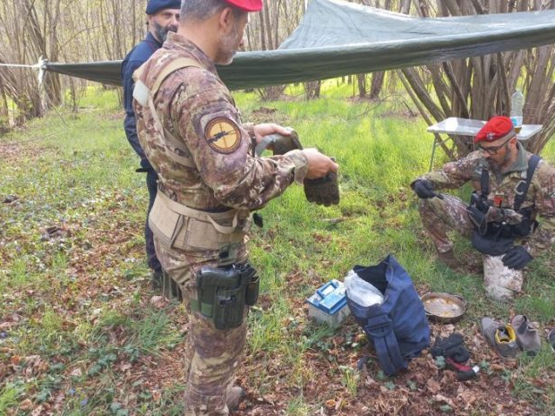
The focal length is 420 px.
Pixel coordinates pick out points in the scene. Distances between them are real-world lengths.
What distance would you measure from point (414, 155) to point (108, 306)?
4.10 m

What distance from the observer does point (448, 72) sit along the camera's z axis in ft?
13.9

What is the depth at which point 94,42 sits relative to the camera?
766 inches

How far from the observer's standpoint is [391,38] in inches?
126

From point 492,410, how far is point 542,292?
1292 mm

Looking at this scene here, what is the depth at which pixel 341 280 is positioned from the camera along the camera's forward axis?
3417 mm

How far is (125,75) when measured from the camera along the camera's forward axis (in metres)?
2.93

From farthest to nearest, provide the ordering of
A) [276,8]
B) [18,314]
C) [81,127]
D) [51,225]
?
1. [276,8]
2. [81,127]
3. [51,225]
4. [18,314]

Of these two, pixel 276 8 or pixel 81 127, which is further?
pixel 276 8

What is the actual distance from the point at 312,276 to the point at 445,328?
1.09m

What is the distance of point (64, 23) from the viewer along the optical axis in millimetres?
14574

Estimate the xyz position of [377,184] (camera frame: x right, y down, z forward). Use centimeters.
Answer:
(119, -28, 500)

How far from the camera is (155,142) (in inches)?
63.0

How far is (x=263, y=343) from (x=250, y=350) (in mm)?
98

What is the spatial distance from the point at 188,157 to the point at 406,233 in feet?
9.32

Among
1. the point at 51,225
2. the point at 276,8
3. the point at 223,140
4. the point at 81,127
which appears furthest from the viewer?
the point at 276,8

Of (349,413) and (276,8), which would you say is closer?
(349,413)

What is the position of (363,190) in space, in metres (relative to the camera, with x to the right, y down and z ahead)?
(1.01, -0.21, 4.92)

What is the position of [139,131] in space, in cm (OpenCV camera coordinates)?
(-54, -30, 167)

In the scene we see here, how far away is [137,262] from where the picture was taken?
3.72 meters

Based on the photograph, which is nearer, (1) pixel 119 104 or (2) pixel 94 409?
(2) pixel 94 409

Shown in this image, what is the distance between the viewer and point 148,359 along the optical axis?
273cm

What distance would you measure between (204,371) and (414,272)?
83.0 inches
